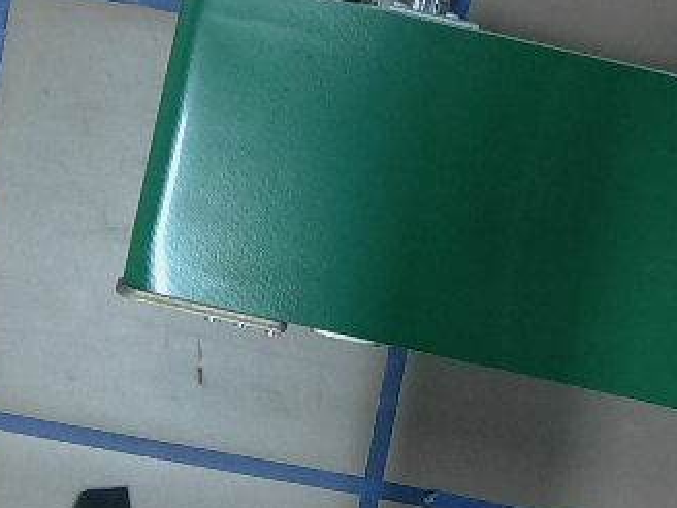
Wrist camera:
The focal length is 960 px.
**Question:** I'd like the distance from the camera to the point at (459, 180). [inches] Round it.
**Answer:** about 17 in

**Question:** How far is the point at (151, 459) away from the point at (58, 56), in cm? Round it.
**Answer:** about 22 cm

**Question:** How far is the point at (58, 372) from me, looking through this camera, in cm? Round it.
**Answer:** about 52 cm

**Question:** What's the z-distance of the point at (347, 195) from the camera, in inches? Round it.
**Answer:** about 17 in

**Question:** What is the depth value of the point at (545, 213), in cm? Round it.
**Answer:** about 43 cm

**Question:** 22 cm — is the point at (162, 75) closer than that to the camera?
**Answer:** no

